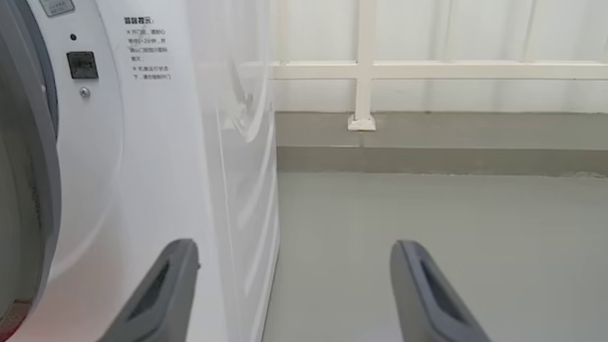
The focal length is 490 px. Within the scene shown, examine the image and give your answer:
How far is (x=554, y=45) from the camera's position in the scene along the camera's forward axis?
1.36 meters

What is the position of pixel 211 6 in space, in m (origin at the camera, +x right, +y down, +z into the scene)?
(-0.081, -0.142, 0.434)

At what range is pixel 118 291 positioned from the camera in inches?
18.53

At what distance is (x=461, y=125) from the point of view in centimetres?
137.5

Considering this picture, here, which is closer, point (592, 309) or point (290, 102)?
point (592, 309)

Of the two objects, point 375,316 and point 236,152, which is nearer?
point 236,152

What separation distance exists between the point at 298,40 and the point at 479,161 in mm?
575

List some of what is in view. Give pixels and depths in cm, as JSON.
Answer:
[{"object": "door", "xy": [25, 155], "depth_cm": 30.6}, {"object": "washing machine", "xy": [178, 167], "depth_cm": 41.3}]

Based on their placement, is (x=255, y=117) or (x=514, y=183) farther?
(x=514, y=183)

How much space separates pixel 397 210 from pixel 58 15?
861 mm

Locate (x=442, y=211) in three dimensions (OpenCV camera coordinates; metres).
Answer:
(0.306, 0.092, 1.111)

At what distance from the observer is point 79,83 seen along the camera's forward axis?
406 millimetres

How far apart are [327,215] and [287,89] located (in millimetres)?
490

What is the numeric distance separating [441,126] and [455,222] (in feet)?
1.29

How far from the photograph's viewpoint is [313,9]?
1343 millimetres

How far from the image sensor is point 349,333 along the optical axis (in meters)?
0.77

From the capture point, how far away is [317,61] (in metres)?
1.39

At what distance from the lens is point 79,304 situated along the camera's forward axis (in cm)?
48.8
